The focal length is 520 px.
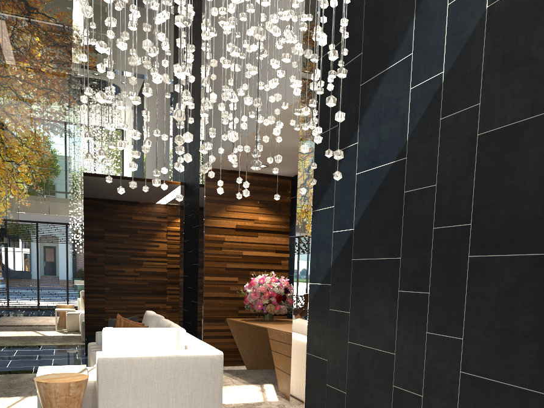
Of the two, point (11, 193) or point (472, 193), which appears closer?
point (472, 193)

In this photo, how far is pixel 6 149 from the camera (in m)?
7.08

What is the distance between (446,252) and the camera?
2.63 m

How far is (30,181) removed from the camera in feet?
23.4

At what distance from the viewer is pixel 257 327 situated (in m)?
7.15

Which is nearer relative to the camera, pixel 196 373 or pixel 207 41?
pixel 196 373

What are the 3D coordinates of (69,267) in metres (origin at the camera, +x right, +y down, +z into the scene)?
(-3.09, 0.95, 8.00)

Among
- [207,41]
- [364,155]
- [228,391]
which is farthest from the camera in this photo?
[207,41]

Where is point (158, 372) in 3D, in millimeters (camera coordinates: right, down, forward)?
(-943, 1352, 4112)

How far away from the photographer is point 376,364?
308 cm

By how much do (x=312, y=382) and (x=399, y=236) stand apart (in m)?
1.50

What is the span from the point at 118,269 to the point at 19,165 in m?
4.34

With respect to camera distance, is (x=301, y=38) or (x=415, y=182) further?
(x=301, y=38)

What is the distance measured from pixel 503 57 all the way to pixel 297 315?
246 centimetres

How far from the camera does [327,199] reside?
393 cm

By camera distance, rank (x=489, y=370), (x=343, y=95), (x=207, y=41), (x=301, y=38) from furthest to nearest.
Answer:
(x=207, y=41)
(x=301, y=38)
(x=343, y=95)
(x=489, y=370)

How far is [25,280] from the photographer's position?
7748mm

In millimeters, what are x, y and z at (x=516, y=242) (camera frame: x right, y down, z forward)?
(1040, 160, 2227)

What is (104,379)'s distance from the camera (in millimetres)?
3961

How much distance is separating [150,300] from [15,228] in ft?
13.0

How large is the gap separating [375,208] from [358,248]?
11.8 inches

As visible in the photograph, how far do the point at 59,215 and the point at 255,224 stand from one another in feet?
9.73

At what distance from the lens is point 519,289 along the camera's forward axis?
2.17 meters
